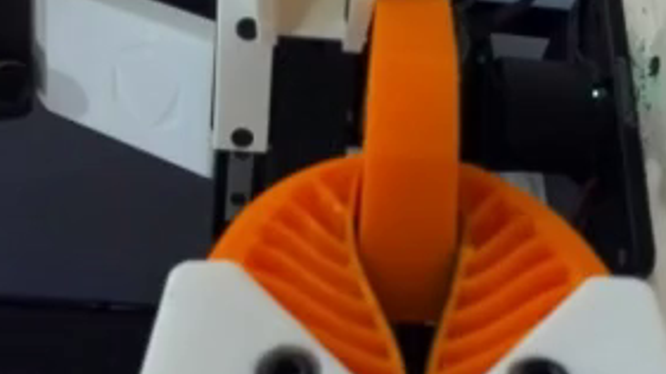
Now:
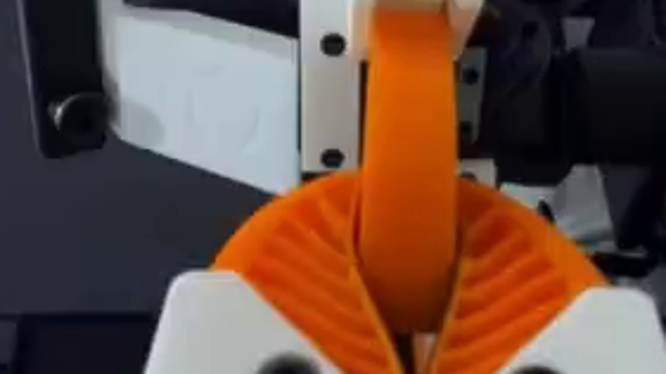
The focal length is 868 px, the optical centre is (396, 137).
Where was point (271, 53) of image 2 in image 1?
[192, 34]
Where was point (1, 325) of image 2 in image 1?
out of view
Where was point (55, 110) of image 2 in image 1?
out of view
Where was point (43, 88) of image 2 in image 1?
out of view
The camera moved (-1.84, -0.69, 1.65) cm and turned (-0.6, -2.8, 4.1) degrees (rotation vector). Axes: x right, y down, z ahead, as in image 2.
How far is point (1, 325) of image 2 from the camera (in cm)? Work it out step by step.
Match in image 1: out of view, so can't triangulate
Depth: about 230.7 cm
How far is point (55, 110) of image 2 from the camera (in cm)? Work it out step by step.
Match in image 1: out of view, so can't triangulate
Depth: about 35.8 cm
